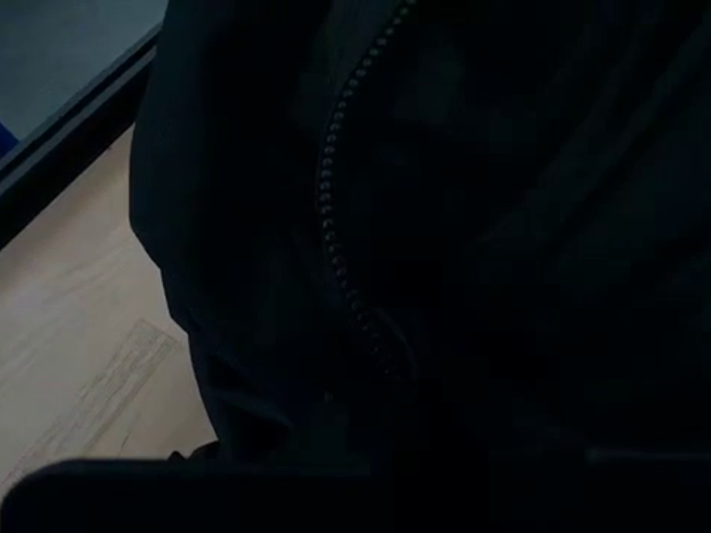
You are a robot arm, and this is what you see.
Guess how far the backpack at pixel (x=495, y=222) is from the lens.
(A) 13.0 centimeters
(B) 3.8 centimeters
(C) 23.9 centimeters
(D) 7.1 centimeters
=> A
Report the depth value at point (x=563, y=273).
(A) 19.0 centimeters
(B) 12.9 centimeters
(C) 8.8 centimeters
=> B
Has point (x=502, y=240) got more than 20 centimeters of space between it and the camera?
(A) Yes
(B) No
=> B
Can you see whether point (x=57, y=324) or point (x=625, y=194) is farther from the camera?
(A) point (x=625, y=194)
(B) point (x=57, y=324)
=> B
